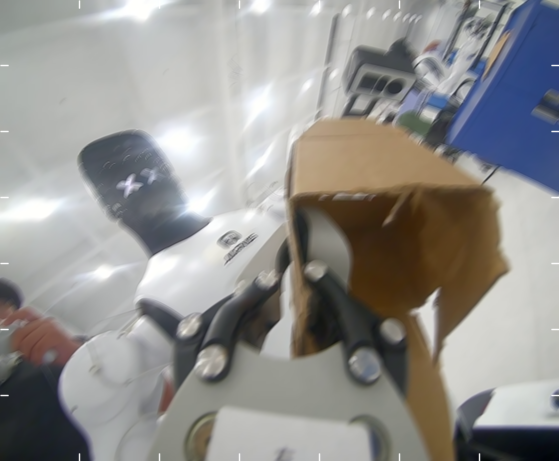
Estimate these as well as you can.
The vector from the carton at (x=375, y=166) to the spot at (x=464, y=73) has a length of eighty-five inches.
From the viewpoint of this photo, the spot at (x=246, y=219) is seventeen inches away.
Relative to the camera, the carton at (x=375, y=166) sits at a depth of four inches.
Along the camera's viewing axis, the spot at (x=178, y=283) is thirteen inches out.
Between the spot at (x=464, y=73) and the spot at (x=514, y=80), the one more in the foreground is the spot at (x=514, y=80).
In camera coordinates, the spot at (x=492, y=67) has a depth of thirty-five inches.
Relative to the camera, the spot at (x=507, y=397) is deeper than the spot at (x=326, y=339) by eighteen inches.
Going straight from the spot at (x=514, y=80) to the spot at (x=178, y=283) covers fifty-two inches.
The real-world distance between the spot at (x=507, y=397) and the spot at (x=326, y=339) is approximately thirty-six inches.
